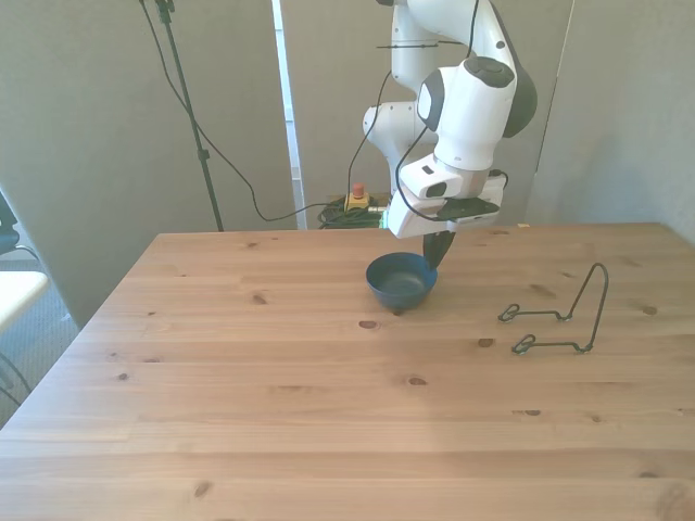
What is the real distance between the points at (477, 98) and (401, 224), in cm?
20.2
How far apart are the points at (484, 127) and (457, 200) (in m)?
0.121
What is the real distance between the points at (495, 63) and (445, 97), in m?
0.074
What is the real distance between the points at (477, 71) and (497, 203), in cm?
23.7
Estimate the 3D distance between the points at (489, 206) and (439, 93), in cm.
20.7
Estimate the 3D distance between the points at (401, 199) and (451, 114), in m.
0.137
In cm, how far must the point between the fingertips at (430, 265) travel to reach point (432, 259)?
2.8
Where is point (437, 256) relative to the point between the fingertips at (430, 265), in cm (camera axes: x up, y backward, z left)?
1.6, 2.6, -0.6
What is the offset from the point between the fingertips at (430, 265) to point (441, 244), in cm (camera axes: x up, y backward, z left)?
3.6, 4.3, -1.0
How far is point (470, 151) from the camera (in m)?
0.590
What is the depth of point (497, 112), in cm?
55.6
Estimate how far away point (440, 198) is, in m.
0.636
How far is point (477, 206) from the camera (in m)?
0.697
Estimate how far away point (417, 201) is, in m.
0.625
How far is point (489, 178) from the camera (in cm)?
68.7
